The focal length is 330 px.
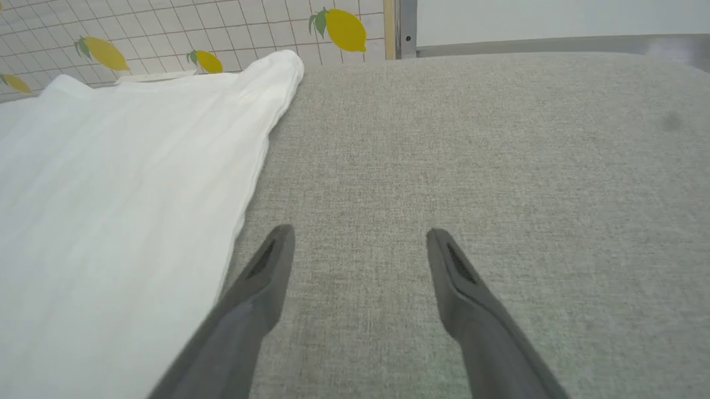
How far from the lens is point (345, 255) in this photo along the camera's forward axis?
0.451 feet

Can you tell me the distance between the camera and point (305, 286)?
12.9cm

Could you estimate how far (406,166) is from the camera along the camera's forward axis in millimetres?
170

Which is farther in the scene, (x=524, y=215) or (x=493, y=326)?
(x=524, y=215)

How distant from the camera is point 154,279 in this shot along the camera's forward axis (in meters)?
0.134

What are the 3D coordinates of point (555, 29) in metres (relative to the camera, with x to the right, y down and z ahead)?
(0.467, -0.398, 0.780)

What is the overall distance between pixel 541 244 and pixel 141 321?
0.525ft

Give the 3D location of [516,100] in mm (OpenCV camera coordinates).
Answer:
(100, -61, 208)

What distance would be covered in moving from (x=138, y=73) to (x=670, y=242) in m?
0.965

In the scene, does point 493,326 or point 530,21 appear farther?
point 530,21

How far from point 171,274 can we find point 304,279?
0.056 metres

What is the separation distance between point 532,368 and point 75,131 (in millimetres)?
281

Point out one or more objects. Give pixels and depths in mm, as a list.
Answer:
- garment (84,200): 169 mm
- lemon-tiled wall (152,11): 663 mm

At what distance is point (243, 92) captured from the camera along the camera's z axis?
8.85 inches

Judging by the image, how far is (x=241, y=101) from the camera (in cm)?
21.8

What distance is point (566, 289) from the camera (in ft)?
0.403

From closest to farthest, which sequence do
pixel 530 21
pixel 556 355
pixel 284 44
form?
pixel 556 355 < pixel 284 44 < pixel 530 21

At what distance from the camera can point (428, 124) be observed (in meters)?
0.194
